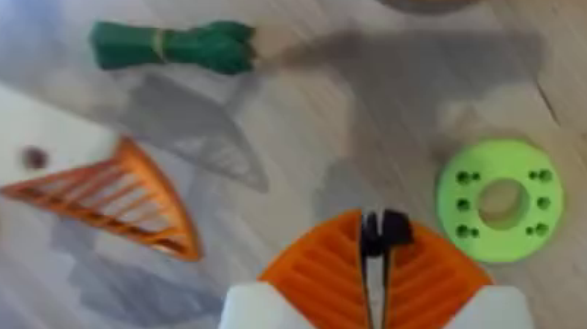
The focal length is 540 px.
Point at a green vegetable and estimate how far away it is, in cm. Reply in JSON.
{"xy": [173, 46], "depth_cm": 33.3}
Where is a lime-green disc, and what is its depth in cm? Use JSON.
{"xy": [501, 201], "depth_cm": 39.4}
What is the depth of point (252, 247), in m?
0.397
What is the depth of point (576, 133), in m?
0.390
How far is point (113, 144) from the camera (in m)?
0.211
